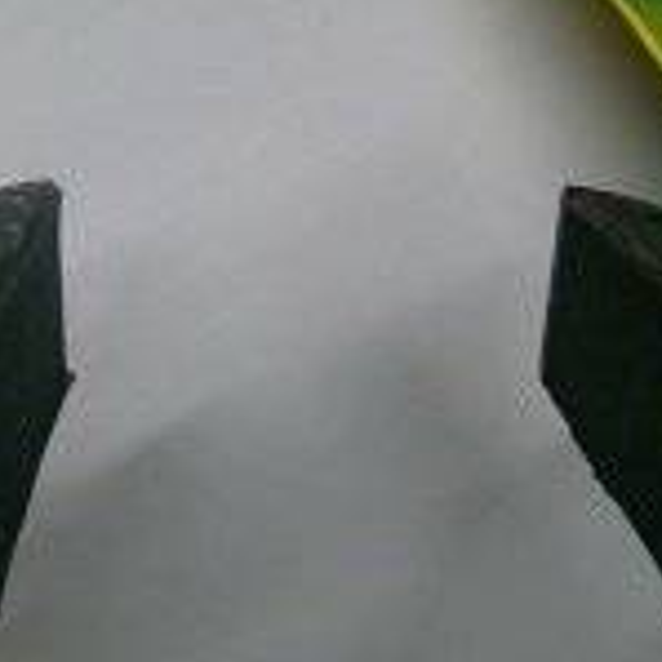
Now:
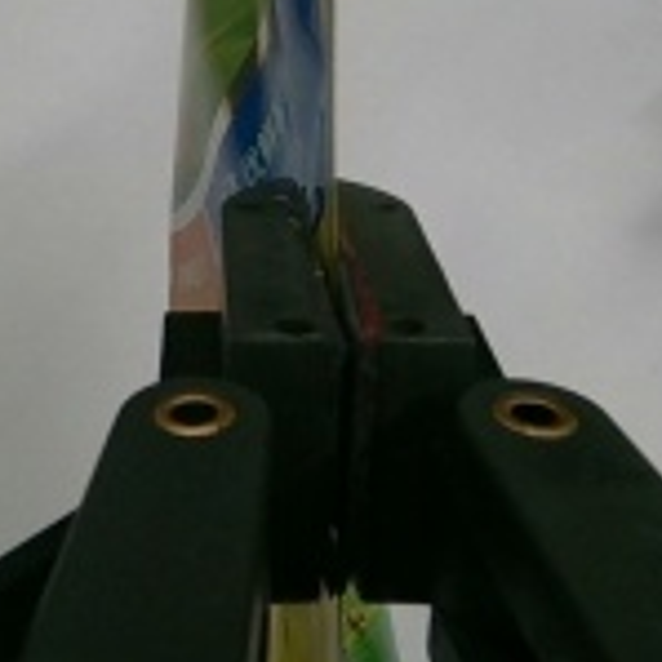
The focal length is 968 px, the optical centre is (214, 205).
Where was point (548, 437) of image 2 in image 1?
on the gripper
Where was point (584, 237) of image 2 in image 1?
out of view
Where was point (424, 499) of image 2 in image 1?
on the gripper
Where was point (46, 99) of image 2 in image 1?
out of view
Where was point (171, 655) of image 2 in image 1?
on the gripper
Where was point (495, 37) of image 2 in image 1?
out of view
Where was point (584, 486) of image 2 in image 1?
on the gripper
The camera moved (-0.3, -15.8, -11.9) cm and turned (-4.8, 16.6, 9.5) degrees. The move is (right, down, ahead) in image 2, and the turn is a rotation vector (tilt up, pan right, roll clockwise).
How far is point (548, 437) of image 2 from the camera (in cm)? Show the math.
Same point in image 1: it moves with the camera, so can't triangulate
Depth ~ 7.0 cm
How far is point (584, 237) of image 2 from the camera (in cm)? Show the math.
Same point in image 1: out of view, so can't triangulate
Depth ~ 35.5 cm
